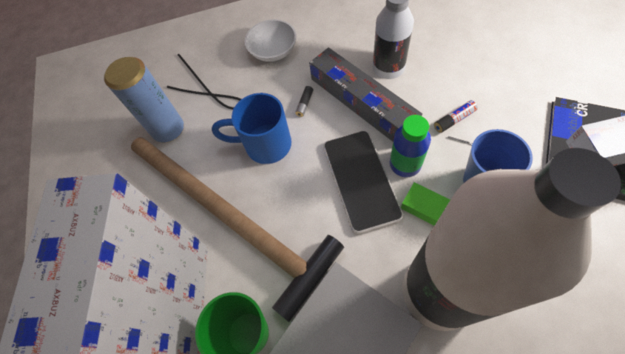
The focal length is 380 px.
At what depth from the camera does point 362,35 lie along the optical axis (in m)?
0.64

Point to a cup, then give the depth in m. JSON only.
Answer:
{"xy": [231, 326], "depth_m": 0.451}

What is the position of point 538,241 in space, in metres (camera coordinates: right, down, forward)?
(0.118, 0.034, 0.198)

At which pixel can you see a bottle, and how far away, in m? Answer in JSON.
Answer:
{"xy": [392, 38], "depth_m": 0.524}

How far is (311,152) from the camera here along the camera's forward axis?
552 mm

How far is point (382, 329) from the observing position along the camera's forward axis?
16.28 inches

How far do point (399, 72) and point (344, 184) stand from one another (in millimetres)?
209

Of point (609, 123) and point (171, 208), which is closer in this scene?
point (609, 123)

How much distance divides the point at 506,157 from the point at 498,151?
1.2 cm

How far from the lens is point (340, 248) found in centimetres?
46.5

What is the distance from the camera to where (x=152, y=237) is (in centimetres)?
35.5

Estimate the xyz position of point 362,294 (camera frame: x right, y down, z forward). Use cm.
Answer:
(5.7, 13.4, 43.1)

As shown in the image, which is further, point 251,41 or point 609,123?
point 251,41

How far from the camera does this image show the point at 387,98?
1.746ft

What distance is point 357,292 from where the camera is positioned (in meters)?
0.43

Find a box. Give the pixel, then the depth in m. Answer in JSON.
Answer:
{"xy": [361, 92], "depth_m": 0.541}

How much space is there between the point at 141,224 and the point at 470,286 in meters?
0.27

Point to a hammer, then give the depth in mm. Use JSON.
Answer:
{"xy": [250, 232], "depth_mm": 479}

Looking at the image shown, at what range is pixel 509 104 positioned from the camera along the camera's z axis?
21.94 inches

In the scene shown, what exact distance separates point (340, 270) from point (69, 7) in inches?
92.56

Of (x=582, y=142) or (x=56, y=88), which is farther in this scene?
(x=56, y=88)
